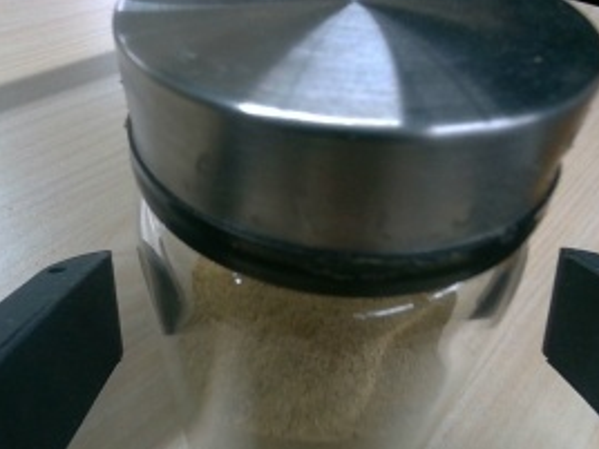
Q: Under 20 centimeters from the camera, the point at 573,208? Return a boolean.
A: false
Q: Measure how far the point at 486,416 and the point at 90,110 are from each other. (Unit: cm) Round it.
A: roughly 32 centimeters
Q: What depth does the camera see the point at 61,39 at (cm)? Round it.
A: roughly 45 centimeters
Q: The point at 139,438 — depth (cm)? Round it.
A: roughly 18 centimeters
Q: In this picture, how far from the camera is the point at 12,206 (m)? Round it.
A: roughly 0.27 meters
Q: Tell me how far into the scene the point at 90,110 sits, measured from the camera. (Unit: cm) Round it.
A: roughly 35 centimeters
